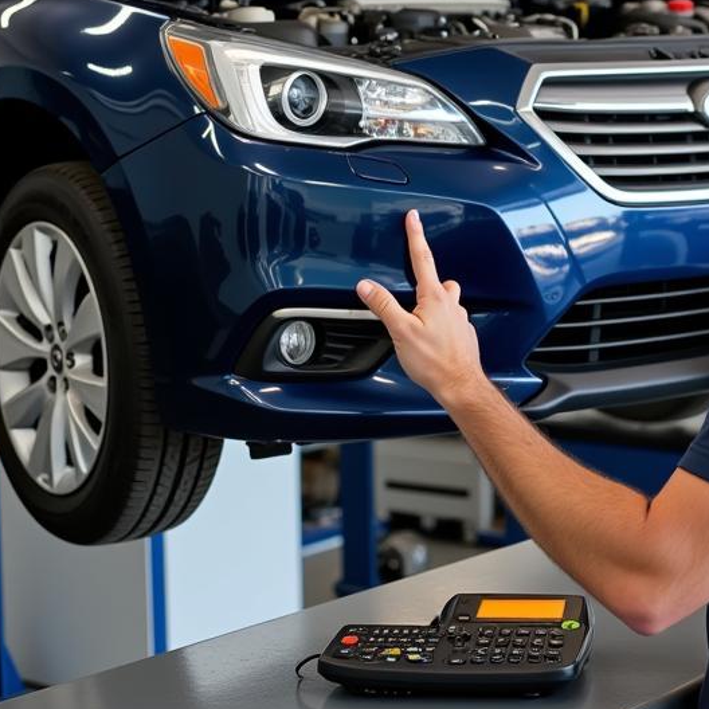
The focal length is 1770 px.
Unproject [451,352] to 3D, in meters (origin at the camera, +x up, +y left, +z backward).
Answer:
(0.00, -0.10, -1.82)

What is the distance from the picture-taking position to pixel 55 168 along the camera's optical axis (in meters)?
2.56

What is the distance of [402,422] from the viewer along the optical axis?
7.87 feet

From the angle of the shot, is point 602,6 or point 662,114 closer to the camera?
point 662,114

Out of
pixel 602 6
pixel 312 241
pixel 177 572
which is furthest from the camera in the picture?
pixel 177 572

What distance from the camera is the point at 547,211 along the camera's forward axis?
244cm

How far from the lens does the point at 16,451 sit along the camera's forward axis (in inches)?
105

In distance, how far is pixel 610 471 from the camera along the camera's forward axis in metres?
4.39

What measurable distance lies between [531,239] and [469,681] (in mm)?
824

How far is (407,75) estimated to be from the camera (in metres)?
2.44

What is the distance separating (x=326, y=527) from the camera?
21.8ft

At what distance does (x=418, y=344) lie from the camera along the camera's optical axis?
183 centimetres

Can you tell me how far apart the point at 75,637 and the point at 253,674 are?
10.3 feet

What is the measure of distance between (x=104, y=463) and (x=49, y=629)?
264 cm

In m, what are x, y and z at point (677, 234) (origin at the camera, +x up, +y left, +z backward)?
(0.18, -0.48, -2.60)

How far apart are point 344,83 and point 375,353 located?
0.37 m

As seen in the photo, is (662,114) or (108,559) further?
(108,559)

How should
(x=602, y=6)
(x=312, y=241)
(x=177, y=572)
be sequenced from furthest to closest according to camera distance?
(x=177, y=572) → (x=602, y=6) → (x=312, y=241)

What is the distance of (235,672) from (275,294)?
1.95ft

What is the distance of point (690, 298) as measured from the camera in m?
2.69

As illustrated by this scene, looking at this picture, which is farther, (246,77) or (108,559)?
(108,559)

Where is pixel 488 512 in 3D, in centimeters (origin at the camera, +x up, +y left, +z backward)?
(-58, -49, -654)

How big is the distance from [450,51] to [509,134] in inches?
6.3
